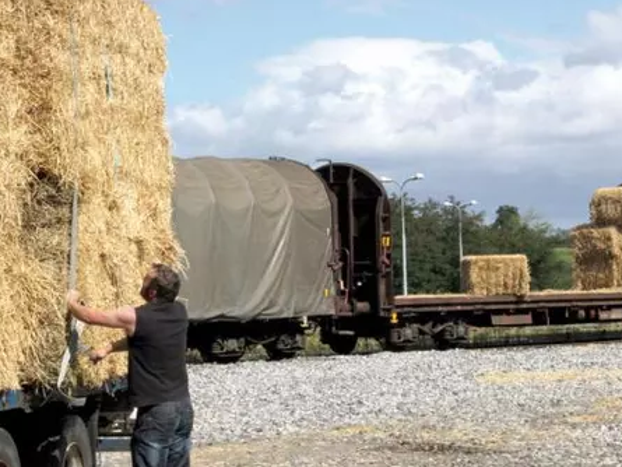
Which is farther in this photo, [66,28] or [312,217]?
[312,217]

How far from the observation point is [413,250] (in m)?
68.8

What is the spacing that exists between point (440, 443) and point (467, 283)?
18481 mm

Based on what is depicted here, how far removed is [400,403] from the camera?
1895 cm

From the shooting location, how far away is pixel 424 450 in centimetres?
1442

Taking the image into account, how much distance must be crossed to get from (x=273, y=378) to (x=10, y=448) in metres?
14.3

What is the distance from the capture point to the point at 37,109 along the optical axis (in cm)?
873

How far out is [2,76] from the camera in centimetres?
827

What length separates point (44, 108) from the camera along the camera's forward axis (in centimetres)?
876

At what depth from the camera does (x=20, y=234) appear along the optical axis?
827 centimetres

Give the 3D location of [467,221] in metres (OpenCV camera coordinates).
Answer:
(9.05, -0.68, 78.36)

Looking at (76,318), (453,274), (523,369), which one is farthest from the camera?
(453,274)

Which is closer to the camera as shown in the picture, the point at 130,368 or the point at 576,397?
the point at 130,368

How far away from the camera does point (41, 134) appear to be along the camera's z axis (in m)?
8.70

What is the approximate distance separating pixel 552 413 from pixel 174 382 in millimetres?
10014

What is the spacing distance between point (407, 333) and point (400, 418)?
12381 millimetres

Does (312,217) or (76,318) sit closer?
(76,318)

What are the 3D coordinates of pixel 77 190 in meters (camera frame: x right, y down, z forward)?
(-1.53, -0.28, 8.82)

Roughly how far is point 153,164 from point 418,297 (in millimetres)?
19970

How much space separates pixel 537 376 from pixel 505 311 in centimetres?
939

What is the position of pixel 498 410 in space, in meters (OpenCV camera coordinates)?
(2.52, 2.38, 18.18)

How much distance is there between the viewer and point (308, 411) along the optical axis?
18.1 meters

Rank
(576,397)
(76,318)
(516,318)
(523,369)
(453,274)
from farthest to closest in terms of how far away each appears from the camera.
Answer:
(453,274), (516,318), (523,369), (576,397), (76,318)
